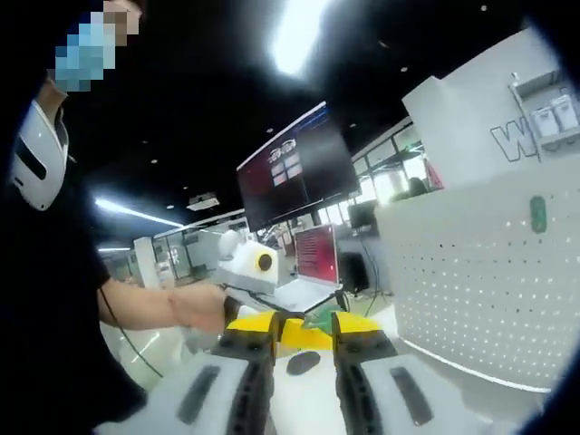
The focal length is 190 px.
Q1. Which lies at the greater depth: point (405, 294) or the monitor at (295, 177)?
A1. monitor at (295, 177)

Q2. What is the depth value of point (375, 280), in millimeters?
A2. 2487

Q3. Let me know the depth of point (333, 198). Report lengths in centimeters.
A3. 62.7

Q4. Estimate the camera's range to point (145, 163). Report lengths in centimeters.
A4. 220.4

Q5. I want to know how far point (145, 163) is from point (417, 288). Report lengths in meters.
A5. 3.497

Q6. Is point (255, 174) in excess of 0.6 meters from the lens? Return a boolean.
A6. true

